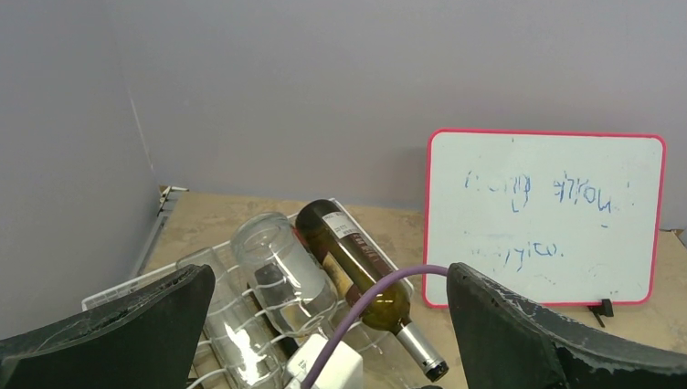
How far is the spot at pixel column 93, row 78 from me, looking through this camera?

Approx. 0.582 meters

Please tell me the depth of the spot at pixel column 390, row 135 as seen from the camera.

Approx. 0.733 meters

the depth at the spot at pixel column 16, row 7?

Approx. 0.436 meters

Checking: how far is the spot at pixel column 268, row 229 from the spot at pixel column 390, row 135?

Approx. 0.319 meters

